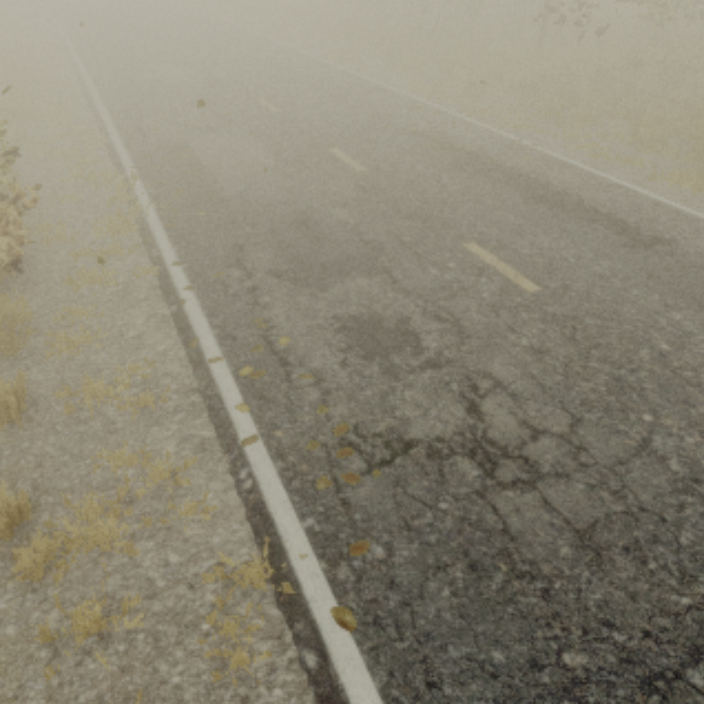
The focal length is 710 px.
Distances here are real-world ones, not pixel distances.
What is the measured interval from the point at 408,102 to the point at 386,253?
903 cm

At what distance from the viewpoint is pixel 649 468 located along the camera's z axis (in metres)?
5.54

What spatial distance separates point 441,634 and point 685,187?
9.91 m

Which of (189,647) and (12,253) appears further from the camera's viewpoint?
(12,253)

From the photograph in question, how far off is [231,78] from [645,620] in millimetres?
18401

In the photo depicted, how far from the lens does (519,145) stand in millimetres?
13597

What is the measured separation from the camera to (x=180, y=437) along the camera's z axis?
6239 millimetres

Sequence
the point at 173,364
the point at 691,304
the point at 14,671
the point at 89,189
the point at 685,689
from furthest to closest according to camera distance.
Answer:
the point at 89,189, the point at 691,304, the point at 173,364, the point at 14,671, the point at 685,689

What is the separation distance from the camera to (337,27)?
29.3m

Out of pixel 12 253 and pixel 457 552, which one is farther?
pixel 12 253

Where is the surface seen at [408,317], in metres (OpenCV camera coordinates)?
(0.58, -0.37, 7.62)

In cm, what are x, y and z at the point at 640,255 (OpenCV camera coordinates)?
(350, -118, 896)

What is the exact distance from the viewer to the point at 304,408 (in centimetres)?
633

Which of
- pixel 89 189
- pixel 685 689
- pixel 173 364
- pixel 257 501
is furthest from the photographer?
pixel 89 189

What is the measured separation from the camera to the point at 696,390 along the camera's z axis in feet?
21.0

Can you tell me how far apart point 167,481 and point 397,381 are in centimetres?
227

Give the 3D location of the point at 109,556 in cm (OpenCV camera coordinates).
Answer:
(-179, 150, 508)

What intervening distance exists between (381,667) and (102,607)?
76.4 inches

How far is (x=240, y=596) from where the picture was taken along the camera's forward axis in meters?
4.75

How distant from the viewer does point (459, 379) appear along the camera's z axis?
6.61 m

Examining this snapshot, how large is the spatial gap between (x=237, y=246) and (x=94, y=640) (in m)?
5.98

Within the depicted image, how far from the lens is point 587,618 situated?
4.40 meters
